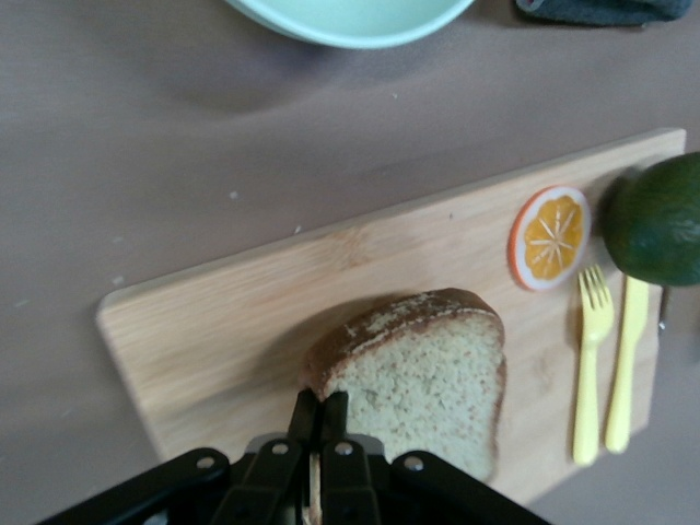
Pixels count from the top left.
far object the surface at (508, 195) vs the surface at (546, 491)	the surface at (546, 491)
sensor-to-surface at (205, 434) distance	18 centimetres
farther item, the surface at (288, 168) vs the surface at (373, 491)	the surface at (288, 168)
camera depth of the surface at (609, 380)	30 centimetres
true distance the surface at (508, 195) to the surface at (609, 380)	18 centimetres
